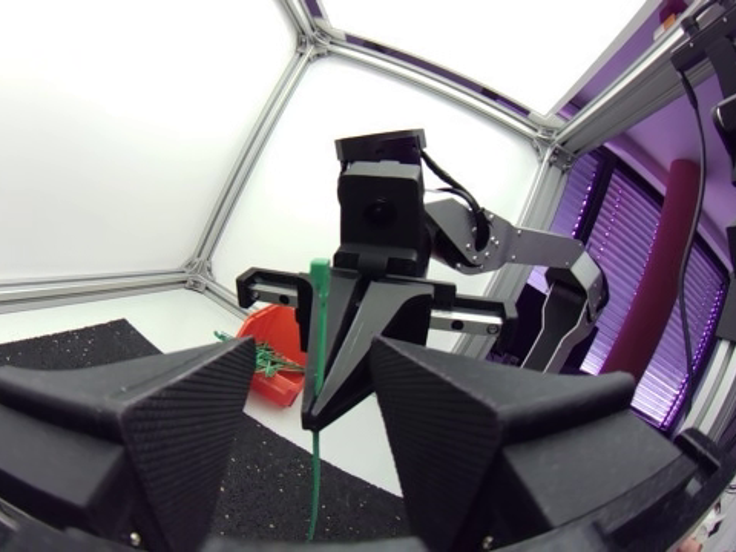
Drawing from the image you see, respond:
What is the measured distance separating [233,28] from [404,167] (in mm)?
635

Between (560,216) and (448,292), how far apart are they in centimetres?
268.8

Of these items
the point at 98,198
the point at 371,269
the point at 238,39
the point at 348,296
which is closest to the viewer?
the point at 348,296

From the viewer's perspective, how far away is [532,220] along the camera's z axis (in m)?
0.785

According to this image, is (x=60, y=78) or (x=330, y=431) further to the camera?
(x=330, y=431)

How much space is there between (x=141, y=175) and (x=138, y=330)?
30.0cm

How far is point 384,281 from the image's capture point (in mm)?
186

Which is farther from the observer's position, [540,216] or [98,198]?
[540,216]

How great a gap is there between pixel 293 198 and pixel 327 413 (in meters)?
0.803

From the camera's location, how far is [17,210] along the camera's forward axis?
11.97 inches

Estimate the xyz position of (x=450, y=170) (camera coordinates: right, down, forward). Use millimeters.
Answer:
(210, -256, 824)

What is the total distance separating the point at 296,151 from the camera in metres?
0.854

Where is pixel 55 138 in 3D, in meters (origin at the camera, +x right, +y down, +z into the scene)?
(-0.443, -0.194, 0.320)

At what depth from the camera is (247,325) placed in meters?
0.572

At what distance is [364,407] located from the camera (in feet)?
2.448

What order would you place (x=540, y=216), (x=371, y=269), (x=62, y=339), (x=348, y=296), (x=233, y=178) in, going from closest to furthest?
(x=348, y=296)
(x=371, y=269)
(x=62, y=339)
(x=540, y=216)
(x=233, y=178)

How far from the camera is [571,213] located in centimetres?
237.2

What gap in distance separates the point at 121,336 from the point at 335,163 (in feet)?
2.093

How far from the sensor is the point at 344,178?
182mm

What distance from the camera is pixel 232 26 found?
0.536m

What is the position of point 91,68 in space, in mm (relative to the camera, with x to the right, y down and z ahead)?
(-387, -299, 312)

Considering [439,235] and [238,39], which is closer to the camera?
[439,235]

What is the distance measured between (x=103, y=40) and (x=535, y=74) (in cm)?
78.1
